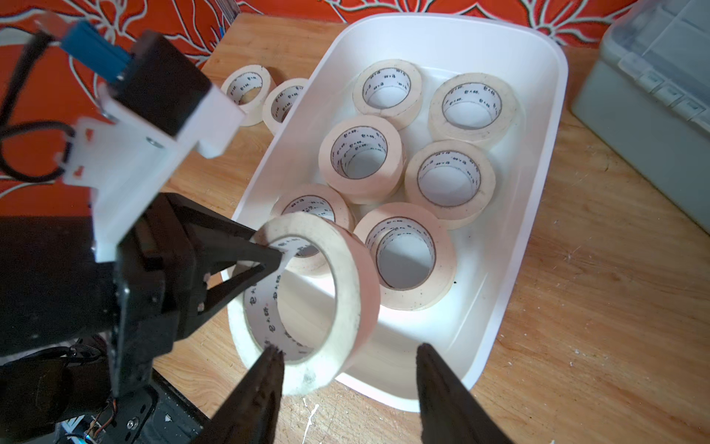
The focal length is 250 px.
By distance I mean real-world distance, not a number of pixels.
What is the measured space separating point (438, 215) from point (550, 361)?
19.7 centimetres

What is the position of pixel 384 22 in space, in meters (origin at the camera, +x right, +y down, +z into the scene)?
(0.060, -0.292, 0.401)

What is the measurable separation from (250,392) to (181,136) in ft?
0.386

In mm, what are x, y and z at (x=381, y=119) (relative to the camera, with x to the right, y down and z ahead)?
(48, -128, 353)

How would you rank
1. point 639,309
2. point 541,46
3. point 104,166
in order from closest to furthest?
point 104,166
point 639,309
point 541,46

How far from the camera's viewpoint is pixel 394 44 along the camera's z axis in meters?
0.426

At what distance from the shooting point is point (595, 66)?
0.988ft

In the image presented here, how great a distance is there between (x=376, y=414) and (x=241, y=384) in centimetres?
29.8

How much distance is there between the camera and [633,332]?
27.5 cm

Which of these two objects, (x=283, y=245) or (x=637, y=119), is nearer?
(x=283, y=245)

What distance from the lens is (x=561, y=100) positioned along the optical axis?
0.934ft

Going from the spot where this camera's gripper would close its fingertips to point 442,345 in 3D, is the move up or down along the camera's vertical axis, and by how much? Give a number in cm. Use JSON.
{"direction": "down", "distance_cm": 9.6}

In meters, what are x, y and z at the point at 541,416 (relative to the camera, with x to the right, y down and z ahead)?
(0.211, 0.201, 0.269)

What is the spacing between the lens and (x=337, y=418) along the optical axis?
1.019 feet

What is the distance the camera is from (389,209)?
1.001 feet

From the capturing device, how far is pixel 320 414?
316 mm

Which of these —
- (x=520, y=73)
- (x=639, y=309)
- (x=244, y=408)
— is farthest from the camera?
(x=520, y=73)

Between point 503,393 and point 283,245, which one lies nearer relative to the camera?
point 283,245

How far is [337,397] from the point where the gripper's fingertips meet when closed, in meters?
0.278

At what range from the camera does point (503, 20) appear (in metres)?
0.437

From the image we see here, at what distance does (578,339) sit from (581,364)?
0.024m

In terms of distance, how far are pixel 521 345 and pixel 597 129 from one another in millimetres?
290

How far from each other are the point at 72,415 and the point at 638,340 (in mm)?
701

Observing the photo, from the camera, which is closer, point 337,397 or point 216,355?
point 337,397

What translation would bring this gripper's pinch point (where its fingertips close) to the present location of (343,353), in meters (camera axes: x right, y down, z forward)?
(-0.003, 0.030, 0.063)

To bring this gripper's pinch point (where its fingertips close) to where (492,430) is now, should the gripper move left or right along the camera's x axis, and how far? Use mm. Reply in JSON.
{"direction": "right", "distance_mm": 33}

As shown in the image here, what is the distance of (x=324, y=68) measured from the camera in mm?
405
